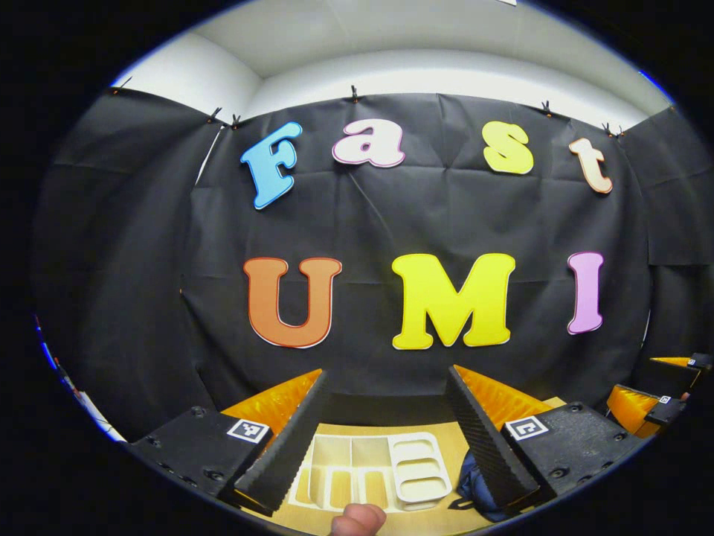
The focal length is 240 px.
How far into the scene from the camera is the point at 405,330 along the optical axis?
581 millimetres

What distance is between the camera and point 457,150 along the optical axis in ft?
1.896

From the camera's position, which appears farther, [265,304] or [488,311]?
[265,304]

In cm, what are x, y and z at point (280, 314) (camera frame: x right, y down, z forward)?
(-22.4, 15.0, 64.6)

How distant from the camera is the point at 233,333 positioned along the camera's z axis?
0.660 metres

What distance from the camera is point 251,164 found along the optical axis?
0.697m

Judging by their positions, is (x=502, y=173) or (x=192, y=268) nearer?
(x=502, y=173)

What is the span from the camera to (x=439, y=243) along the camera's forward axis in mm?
572

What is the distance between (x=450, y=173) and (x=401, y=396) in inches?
29.22

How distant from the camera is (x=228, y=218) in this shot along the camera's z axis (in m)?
0.689

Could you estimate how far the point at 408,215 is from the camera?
0.595 m

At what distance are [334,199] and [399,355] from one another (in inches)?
20.56

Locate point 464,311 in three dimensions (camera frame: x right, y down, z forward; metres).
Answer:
(0.276, 0.130, 0.554)

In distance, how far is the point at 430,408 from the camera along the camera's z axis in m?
0.572

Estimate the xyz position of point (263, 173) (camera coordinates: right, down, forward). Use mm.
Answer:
(-323, -351, 687)

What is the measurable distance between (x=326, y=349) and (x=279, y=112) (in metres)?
0.963

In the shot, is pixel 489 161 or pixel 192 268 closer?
pixel 489 161

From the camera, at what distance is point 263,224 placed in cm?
67.6

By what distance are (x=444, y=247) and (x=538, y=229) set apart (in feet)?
1.008

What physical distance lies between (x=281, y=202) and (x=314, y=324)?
41.8 centimetres

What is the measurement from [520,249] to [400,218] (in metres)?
0.349
